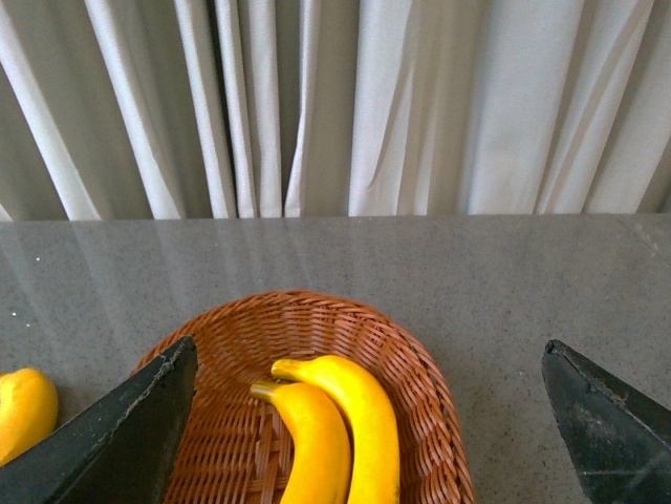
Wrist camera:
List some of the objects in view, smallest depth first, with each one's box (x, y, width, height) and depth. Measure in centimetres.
- yellow banana: [251, 381, 100, 123]; 25.9 cm
- yellow banana: [272, 355, 127, 149]; 29.6 cm
- brown wicker basket: [137, 291, 338, 213]; 31.5 cm
- yellow banana: [0, 369, 58, 97]; 32.6 cm
- white curtain: [0, 0, 671, 220]; 59.9 cm

